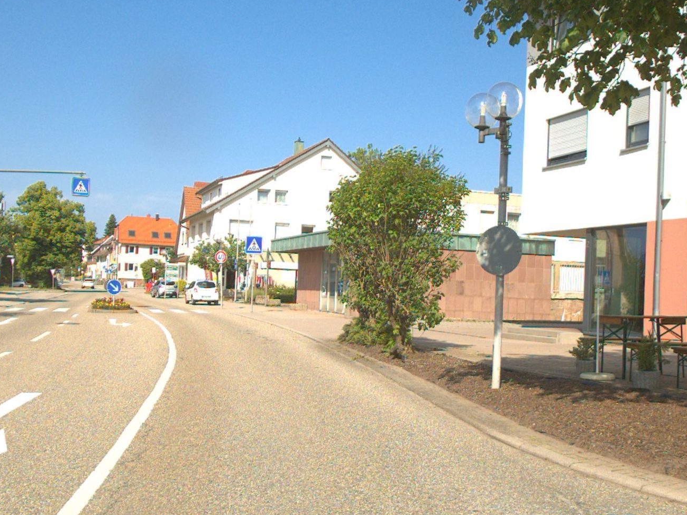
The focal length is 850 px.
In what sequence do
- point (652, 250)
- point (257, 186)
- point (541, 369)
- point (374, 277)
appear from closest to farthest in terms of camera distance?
point (541, 369) < point (374, 277) < point (652, 250) < point (257, 186)

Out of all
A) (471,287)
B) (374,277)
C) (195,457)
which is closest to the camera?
(195,457)

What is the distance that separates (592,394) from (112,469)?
5.53 m

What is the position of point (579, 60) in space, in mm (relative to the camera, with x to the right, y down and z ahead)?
(2103, -1680, 7720)

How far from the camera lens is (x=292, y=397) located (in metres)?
10.6

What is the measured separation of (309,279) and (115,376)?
3116 cm

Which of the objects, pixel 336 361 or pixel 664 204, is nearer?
pixel 336 361

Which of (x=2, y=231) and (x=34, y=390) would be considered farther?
(x=2, y=231)

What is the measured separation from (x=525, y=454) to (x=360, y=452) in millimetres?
1448

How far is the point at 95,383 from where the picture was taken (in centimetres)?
1170

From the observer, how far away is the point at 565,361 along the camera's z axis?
13700mm

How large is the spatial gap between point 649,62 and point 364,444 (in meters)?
4.27

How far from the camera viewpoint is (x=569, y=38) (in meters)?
6.81

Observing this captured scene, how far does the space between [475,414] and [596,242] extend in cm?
1291

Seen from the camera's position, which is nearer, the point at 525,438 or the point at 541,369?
the point at 525,438

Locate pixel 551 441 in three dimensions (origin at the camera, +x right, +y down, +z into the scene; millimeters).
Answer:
(1893, 1598, 7815)

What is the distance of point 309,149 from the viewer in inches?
2743

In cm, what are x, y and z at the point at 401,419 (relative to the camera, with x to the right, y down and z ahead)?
(63, 168, 927)

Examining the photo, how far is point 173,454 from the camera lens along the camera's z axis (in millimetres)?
7188

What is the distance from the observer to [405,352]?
1554 centimetres

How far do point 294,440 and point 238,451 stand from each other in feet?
2.61

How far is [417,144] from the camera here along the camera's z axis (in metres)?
15.6

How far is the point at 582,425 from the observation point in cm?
826
